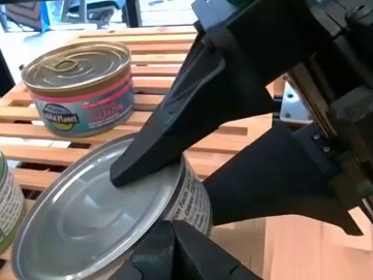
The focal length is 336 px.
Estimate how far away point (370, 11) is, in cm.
8.7
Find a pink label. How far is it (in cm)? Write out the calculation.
Location: (104, 107)
Edge pixels: (42, 118), (134, 99)
Apparent span = √((134 - 42)² + (118 - 99)²) = 94 px
True span ≈ 7.4 cm
Distance from the camera = focal length · true span / apparent span = 336 · 7.4 / 94 = 26.5 cm
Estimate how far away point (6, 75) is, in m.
1.74
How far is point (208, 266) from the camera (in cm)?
7.3
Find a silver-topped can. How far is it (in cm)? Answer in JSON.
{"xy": [101, 221], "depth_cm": 13.0}
